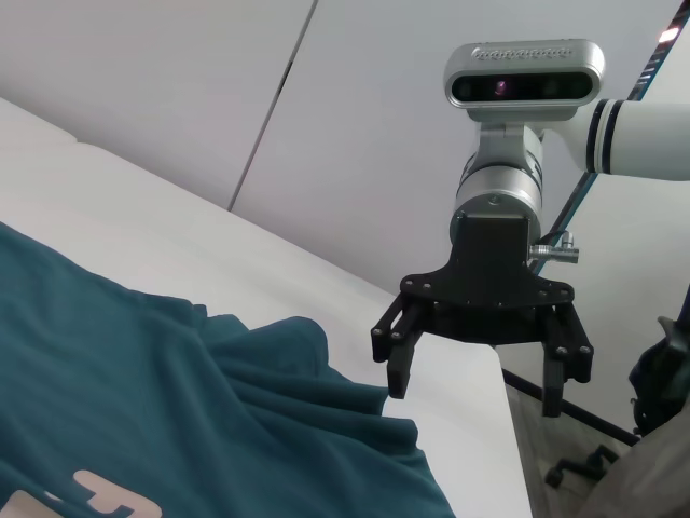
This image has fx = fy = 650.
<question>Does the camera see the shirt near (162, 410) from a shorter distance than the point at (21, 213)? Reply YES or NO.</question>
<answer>YES</answer>
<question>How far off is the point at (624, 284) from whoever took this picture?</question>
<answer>211.6 cm</answer>
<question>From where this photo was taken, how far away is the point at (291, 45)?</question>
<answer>81.1 cm</answer>
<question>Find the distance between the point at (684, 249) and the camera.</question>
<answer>204.9 cm</answer>
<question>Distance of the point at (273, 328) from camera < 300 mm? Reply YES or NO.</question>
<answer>NO</answer>
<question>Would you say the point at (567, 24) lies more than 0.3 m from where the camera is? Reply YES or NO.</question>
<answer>YES</answer>
